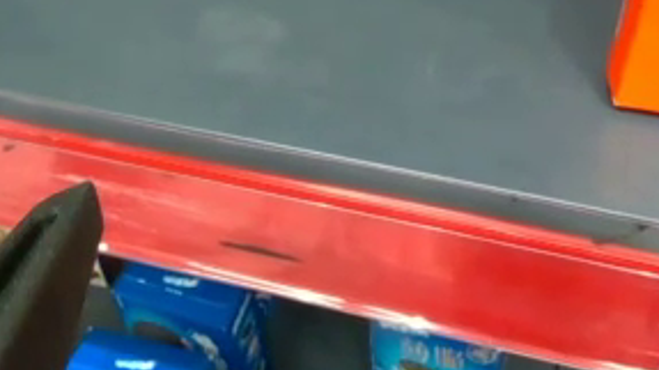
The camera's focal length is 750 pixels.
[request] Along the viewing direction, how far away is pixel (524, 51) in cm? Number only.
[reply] 26.3
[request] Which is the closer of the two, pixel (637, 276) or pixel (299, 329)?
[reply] pixel (637, 276)
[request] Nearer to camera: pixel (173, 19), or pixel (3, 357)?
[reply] pixel (3, 357)
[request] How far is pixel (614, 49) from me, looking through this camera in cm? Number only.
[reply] 23.7
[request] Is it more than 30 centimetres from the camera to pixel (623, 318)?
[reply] No
